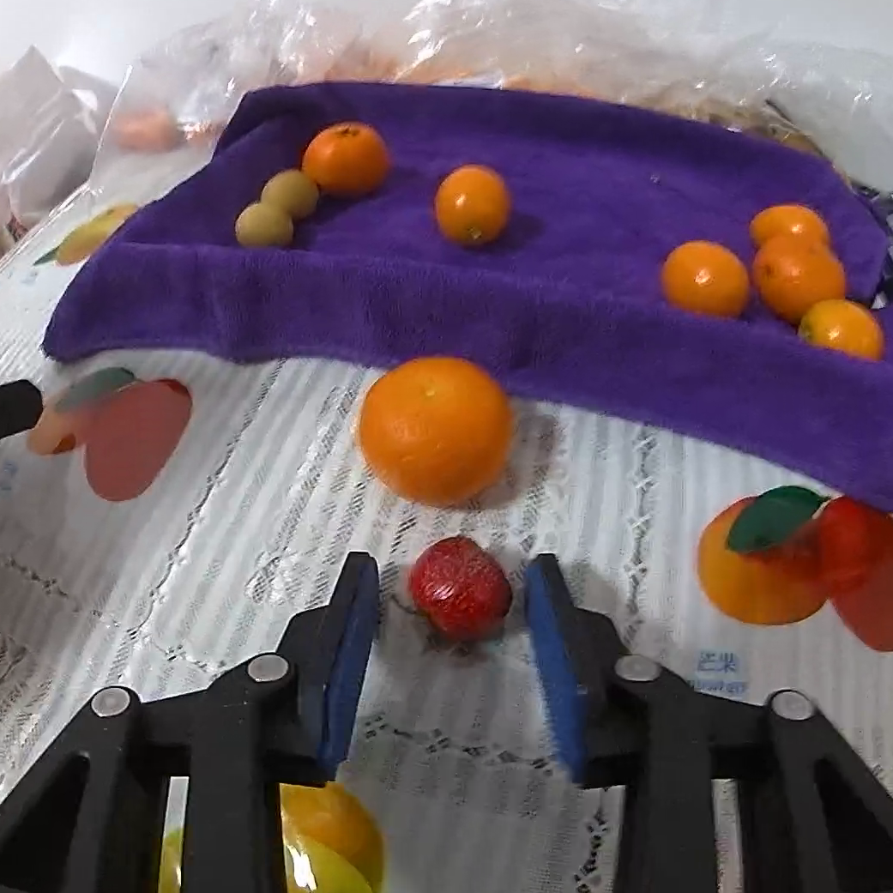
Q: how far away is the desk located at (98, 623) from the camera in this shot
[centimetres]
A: 11.9 cm
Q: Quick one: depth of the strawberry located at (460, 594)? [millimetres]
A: 110 mm
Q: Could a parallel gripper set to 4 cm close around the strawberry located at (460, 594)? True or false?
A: true
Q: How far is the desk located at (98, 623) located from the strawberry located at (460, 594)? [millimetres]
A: 104 mm
